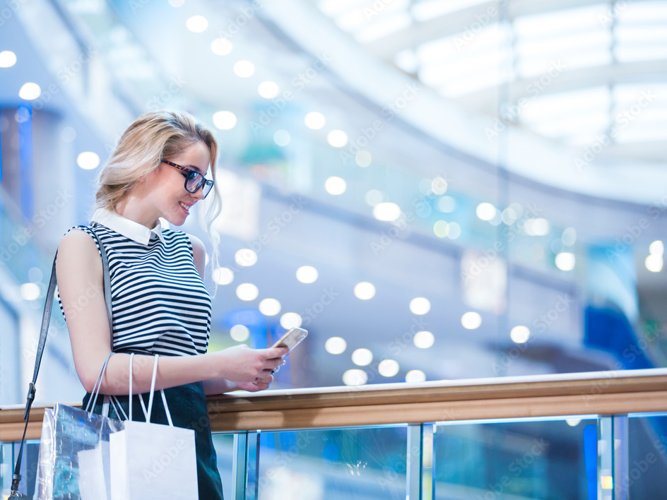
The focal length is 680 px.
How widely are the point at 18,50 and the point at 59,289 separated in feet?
17.9

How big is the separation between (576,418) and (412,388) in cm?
27

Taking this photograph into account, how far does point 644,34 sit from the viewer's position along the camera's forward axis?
11.6 meters

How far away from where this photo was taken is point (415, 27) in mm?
11457

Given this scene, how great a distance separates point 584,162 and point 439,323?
13.8 feet

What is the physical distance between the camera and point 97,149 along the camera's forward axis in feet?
23.1

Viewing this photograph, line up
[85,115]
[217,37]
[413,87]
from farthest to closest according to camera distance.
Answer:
[413,87] > [217,37] > [85,115]

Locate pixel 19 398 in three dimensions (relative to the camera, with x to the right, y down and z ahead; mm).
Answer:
(-2590, 1227, 5605)

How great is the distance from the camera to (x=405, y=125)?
1110 centimetres

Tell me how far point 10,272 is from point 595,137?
10790mm

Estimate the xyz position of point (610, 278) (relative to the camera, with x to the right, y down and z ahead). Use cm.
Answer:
(493, 51, 1216)

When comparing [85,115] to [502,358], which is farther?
[502,358]

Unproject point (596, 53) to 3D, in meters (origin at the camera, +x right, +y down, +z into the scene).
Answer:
(4.53, -3.38, 11.72)

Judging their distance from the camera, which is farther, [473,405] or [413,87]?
[413,87]

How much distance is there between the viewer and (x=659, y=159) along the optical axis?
13325mm

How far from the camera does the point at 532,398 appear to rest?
1112mm

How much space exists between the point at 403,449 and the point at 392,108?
961 cm

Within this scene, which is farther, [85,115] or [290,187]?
[290,187]

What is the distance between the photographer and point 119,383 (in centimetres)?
107

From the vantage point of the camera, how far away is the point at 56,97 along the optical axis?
253 inches

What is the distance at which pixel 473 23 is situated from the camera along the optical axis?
1088 cm

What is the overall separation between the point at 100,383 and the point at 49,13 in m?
5.68

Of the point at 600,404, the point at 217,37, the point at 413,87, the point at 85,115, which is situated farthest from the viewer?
the point at 413,87
